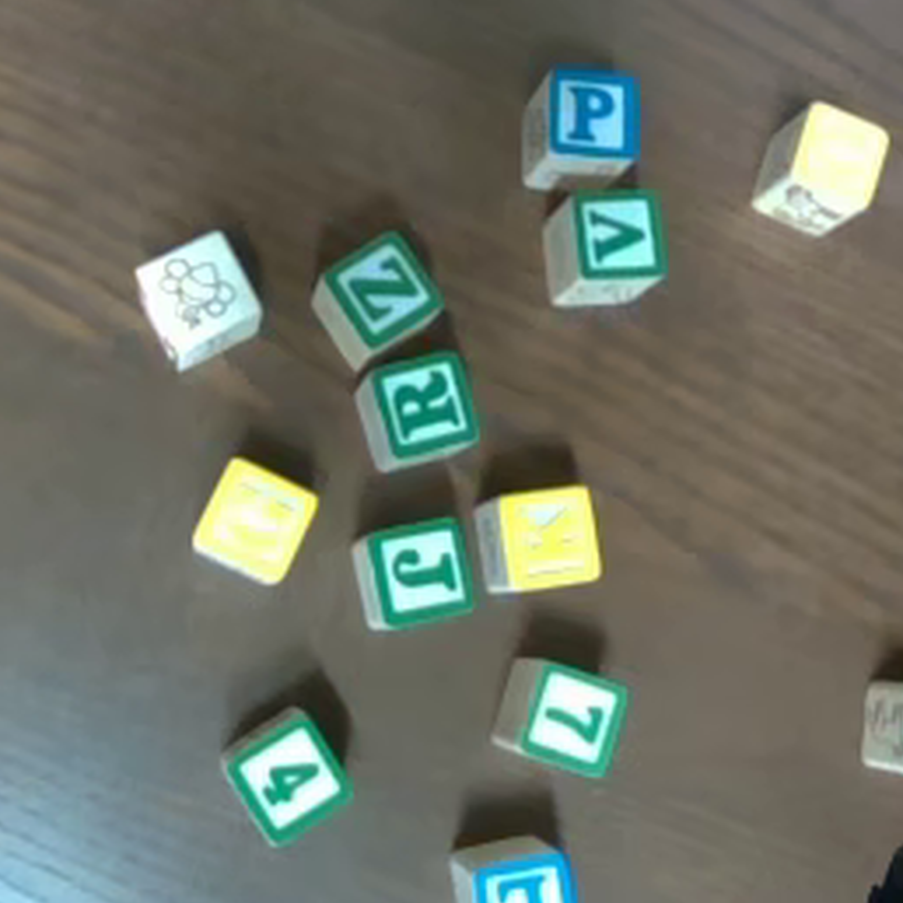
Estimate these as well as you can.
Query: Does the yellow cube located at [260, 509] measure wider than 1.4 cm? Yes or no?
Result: yes
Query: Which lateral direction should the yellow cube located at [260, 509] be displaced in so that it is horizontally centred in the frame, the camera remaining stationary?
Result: right
